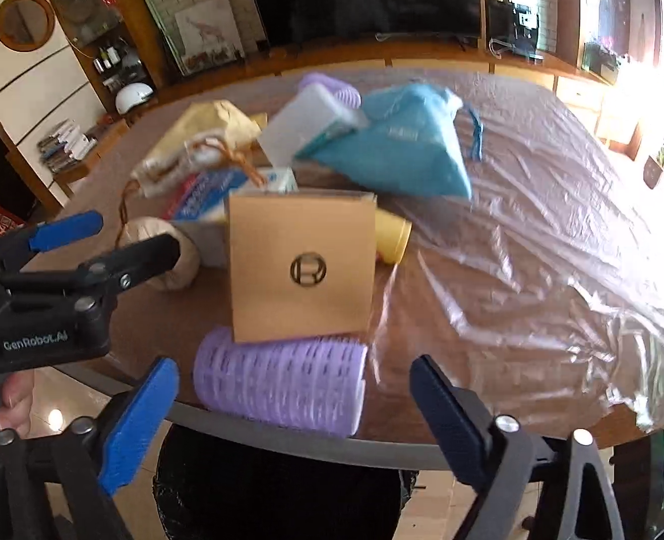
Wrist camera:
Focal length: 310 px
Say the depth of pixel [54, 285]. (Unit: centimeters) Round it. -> 8
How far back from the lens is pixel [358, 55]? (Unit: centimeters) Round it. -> 129
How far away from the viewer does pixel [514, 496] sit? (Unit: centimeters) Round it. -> 5
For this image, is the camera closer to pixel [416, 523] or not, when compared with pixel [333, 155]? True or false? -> false
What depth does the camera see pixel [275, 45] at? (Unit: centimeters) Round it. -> 142
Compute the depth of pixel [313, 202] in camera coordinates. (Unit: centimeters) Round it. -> 11
